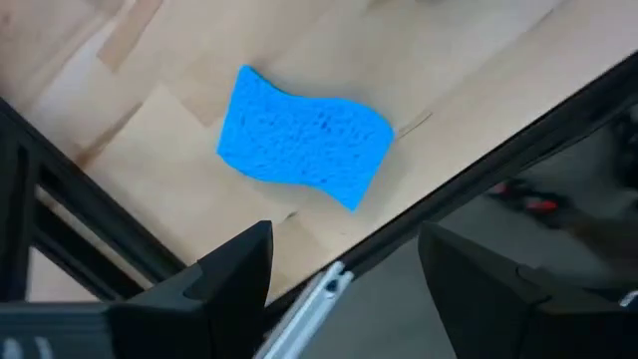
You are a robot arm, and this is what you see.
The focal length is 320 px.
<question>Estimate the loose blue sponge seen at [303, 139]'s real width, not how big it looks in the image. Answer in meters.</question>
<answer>0.061 m, roughly.</answer>
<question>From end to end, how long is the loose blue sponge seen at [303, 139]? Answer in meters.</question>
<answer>That's around 0.109 m.</answer>
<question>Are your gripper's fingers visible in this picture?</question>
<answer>Yes, both are visible.</answer>
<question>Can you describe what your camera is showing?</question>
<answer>A bright blue, wavy-shaped sponge lies on a light wooden surface with a dark edge, and two dark gripper fingers are in the foreground.</answer>
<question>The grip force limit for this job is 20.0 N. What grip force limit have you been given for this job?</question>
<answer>My grip force limit for this job is 20.0 N.</answer>
